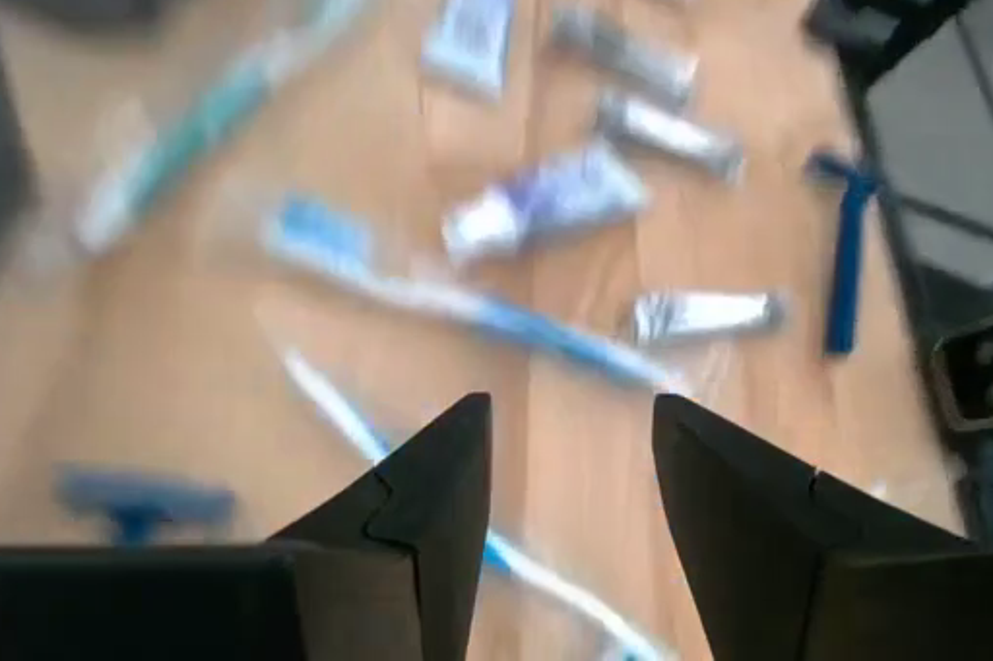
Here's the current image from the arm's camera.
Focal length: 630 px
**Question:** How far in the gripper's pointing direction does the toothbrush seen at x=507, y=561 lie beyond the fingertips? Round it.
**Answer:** 6 cm

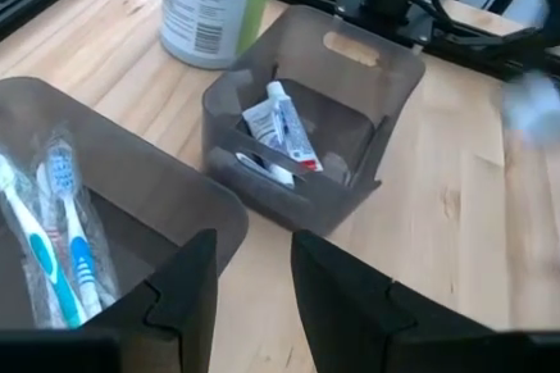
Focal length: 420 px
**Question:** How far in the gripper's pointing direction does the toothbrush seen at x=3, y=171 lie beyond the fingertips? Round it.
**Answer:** 16 cm

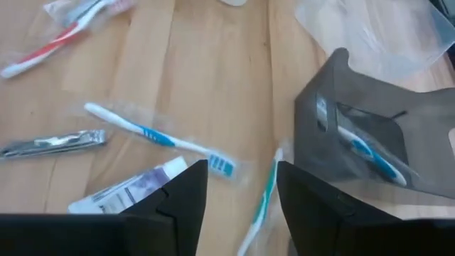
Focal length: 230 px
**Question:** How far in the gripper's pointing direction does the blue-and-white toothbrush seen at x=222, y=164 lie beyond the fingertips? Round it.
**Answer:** 11 cm

